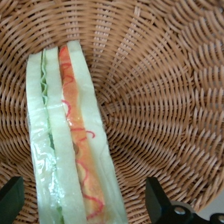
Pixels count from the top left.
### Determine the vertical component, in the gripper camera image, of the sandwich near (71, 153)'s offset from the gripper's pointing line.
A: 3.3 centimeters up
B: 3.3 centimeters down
A

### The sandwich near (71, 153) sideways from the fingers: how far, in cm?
0.7 centimeters left

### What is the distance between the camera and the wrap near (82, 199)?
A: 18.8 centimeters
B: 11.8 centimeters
B

